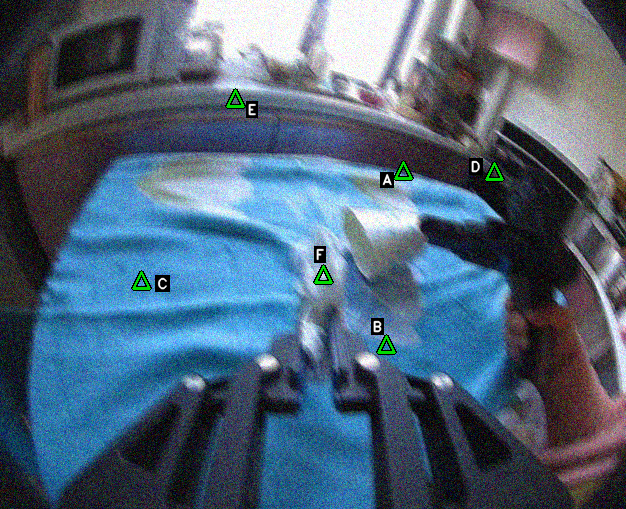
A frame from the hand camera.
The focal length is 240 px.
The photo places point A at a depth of 101 centimetres.
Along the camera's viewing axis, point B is 18 centimetres out.
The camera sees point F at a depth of 12 centimetres.
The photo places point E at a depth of 45 centimetres.
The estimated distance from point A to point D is 76 centimetres.
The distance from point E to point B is 56 centimetres.
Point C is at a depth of 16 centimetres.
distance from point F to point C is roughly 15 centimetres
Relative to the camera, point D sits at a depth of 116 centimetres.
